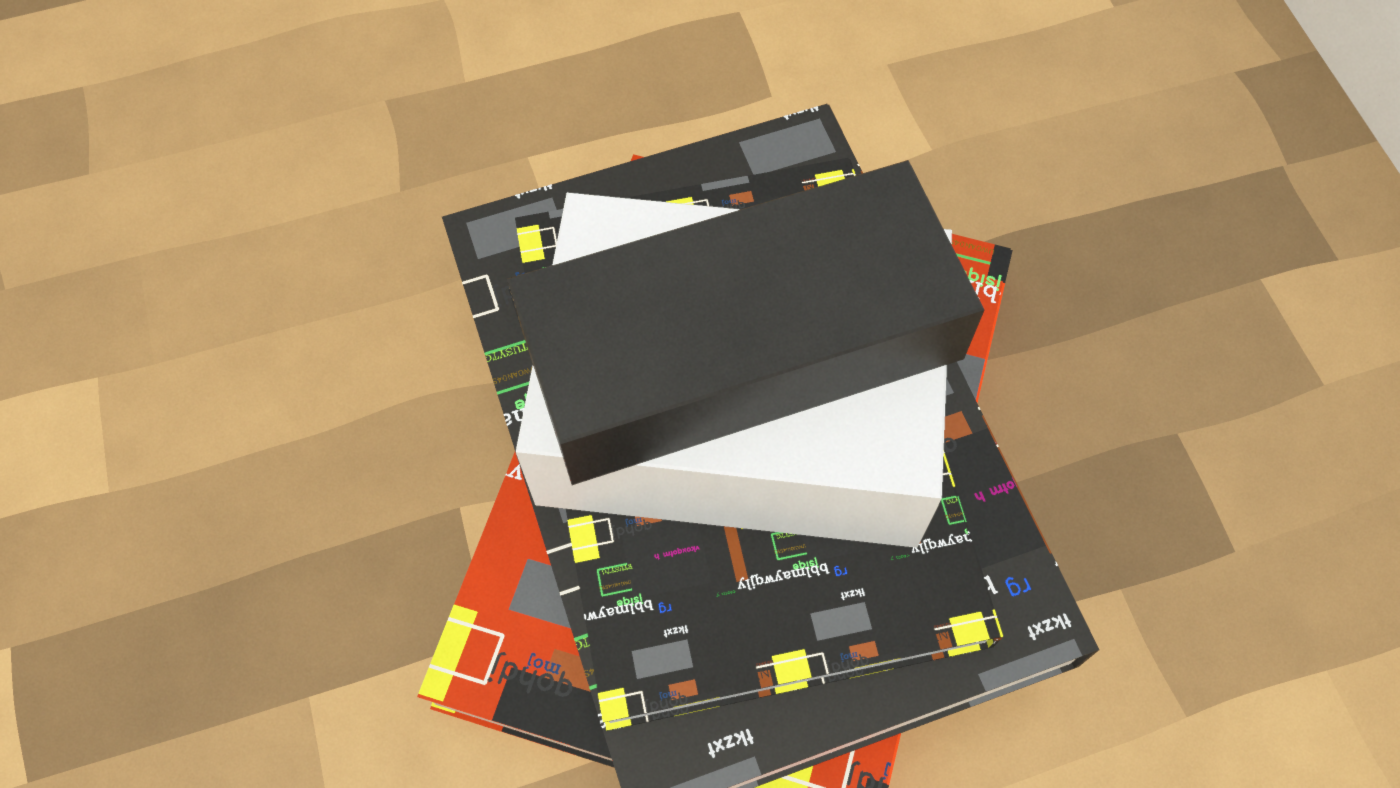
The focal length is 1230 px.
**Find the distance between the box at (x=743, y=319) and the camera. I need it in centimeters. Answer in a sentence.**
In camera coordinates, the box at (x=743, y=319) has a depth of 35.8 centimetres.

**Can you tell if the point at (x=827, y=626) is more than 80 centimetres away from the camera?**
nope

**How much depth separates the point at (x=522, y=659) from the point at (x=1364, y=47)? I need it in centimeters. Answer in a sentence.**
The additional distance from the camera to the point at (x=1364, y=47), beyond the point at (x=522, y=659), is 11.4 centimetres.

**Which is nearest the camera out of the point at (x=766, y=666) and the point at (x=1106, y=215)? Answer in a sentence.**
From the camera's viewpoint, the closer of the point at (x=766, y=666) and the point at (x=1106, y=215) is the point at (x=766, y=666).

